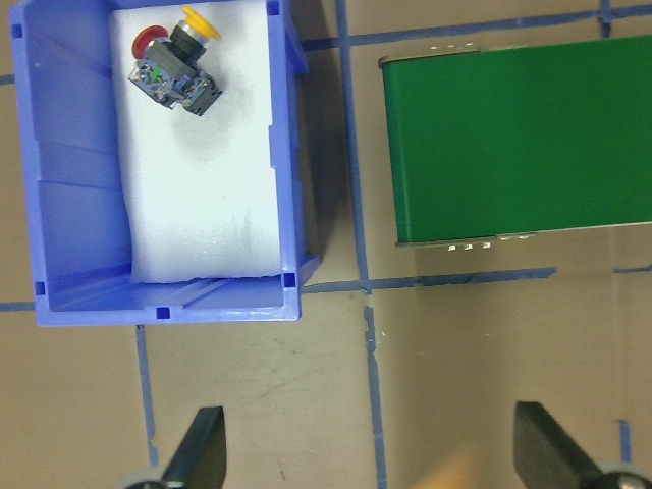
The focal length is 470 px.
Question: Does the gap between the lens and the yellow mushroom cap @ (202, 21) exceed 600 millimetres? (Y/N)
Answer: N

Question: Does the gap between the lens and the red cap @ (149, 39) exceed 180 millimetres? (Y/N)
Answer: Y

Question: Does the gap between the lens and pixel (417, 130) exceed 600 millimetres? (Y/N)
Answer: N

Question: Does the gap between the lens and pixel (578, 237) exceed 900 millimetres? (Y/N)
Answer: N

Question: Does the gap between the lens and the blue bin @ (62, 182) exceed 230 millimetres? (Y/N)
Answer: Y

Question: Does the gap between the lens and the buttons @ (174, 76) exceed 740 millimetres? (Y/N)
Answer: N

